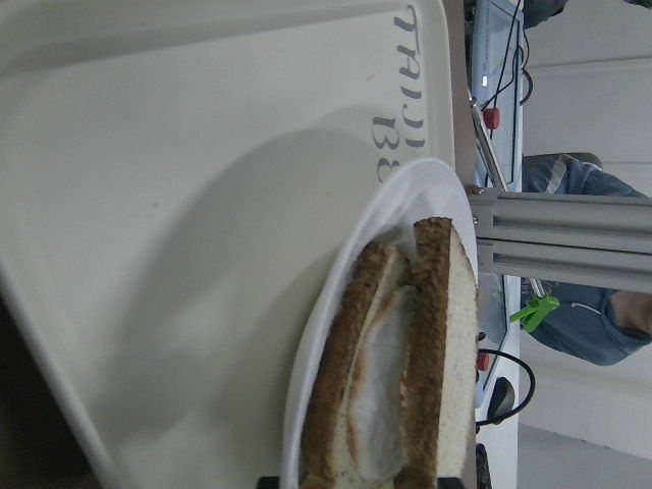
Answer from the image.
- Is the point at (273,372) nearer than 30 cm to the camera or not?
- Yes.
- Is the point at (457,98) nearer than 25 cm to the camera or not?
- No.
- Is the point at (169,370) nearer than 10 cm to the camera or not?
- No.
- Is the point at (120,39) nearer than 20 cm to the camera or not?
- Yes.
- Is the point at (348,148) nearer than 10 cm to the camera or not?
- No.
